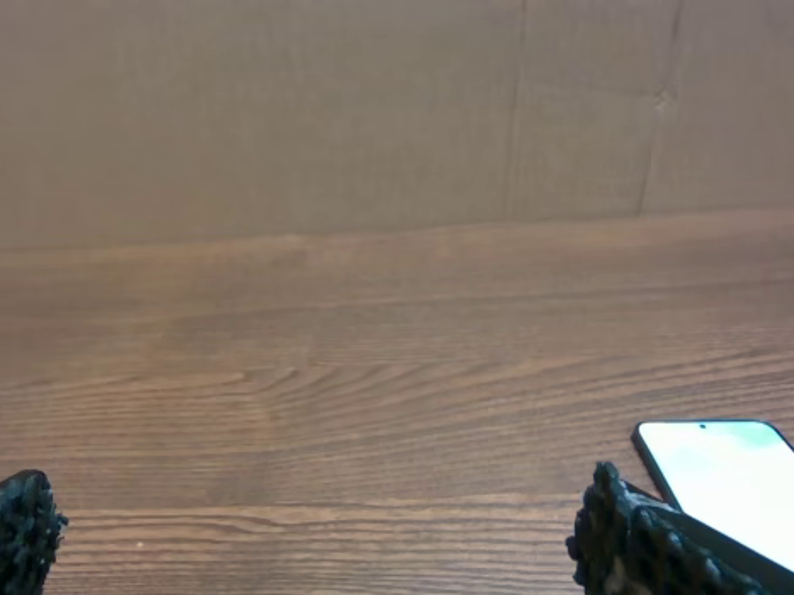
Operator: To get my fingers lined up with the phone, which way and how far do I move sideways? I need it in millimetres. Tell me briefly.
Robot: 210 mm to the right, roughly.
Operator: 200 mm forward along the gripper axis — would that still leave it short of the phone?
Robot: no
